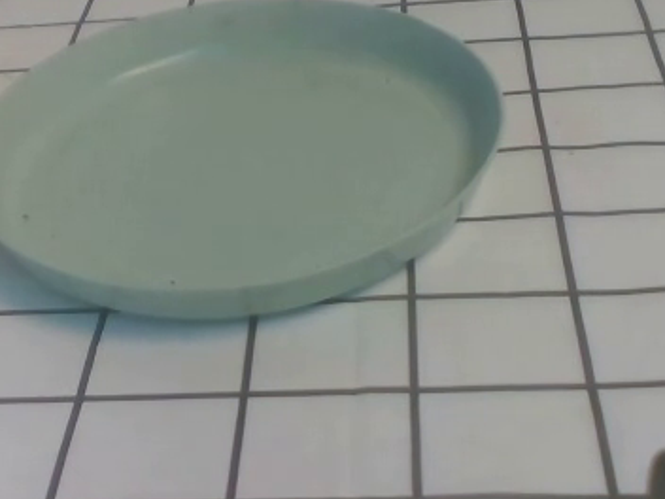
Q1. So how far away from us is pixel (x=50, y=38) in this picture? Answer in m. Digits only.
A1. 0.52

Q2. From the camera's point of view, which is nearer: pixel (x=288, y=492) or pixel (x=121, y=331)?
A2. pixel (x=288, y=492)

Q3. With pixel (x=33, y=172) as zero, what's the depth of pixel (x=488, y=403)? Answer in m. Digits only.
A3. -0.10

